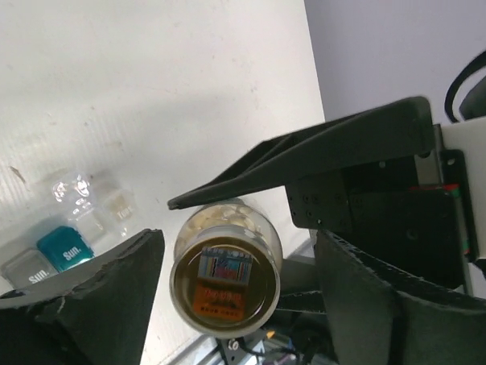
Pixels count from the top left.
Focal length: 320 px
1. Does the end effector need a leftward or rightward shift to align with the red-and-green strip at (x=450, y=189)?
Aligning the TCP with the red-and-green strip at (x=450, y=189) requires a shift to the right.
